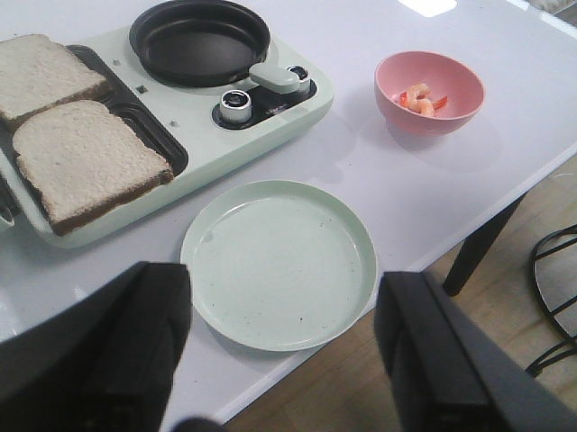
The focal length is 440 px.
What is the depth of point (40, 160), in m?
0.40
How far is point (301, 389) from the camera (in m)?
1.10
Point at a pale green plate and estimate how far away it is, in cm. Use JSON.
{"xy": [279, 256], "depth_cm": 43.5}
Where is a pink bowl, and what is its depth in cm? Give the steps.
Location: (447, 76)
Edges: (375, 93), (483, 93)
Size in the image = 483 − 375 = 108 px
Real size ≈ 13.4 cm
Distance from the camera = focal length × real size / size in the image = 440 × 13.4 / 108 = 54.6 cm
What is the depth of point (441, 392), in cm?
7.3
